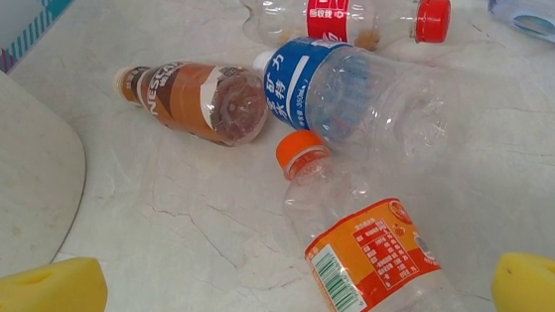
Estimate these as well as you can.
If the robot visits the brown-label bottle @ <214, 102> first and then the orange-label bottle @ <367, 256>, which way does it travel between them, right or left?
right

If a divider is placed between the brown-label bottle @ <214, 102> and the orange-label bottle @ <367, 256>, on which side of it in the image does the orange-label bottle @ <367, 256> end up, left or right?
right

